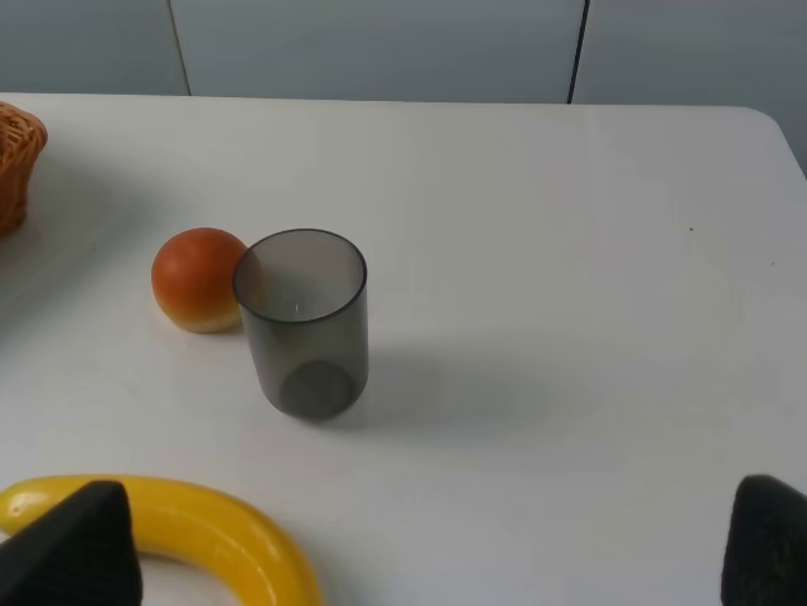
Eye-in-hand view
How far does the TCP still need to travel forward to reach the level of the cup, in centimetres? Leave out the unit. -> 30.5
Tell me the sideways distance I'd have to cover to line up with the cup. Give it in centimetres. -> left by 6.1
